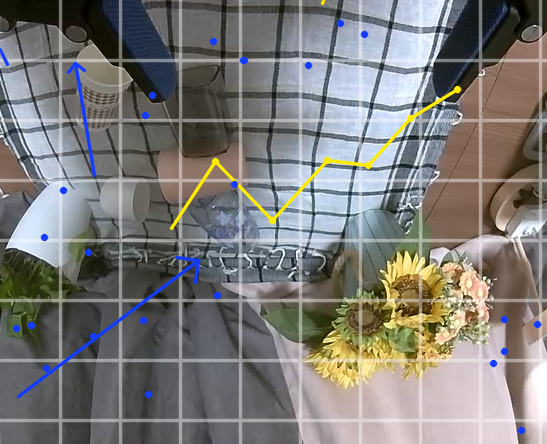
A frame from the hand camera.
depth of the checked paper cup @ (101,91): 267 mm.
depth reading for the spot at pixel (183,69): 316 mm.
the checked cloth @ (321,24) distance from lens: 275 mm.
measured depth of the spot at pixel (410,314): 316 mm.
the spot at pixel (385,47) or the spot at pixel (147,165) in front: The spot at pixel (385,47).
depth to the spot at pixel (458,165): 431 mm.
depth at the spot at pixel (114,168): 434 mm.
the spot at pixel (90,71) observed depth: 252 mm.
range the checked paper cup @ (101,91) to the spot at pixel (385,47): 307 mm.
